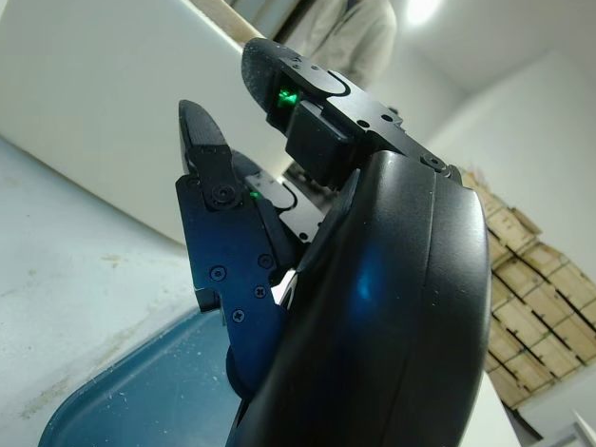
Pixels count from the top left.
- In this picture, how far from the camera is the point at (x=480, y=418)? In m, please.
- 0.491 m
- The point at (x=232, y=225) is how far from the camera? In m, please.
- 0.077 m
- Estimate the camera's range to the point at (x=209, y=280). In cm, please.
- 7.0 cm
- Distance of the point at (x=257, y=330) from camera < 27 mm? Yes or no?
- no
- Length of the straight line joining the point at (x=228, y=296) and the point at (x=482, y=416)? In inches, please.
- 24.9 in
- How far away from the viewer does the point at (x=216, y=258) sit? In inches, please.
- 2.9 in
